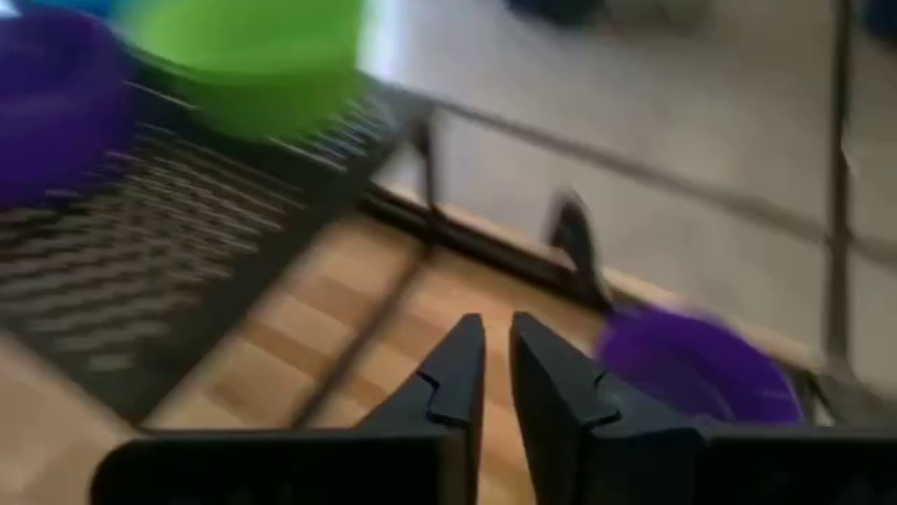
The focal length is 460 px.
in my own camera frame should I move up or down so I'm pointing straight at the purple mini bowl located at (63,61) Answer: up
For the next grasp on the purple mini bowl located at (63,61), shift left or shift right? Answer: left
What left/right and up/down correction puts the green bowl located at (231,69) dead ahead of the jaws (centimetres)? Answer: left: 11.4 centimetres; up: 6.2 centimetres
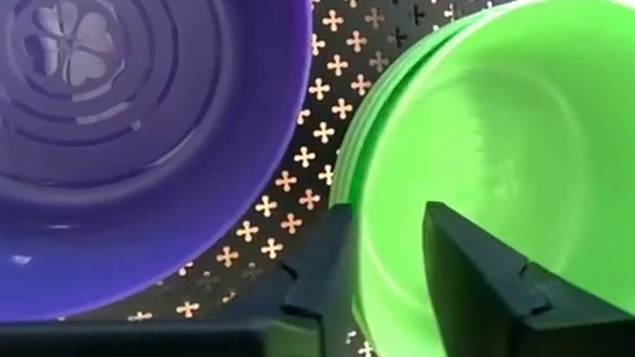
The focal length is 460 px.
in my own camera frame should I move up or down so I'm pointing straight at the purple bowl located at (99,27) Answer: up
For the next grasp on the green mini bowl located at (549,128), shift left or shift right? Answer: right
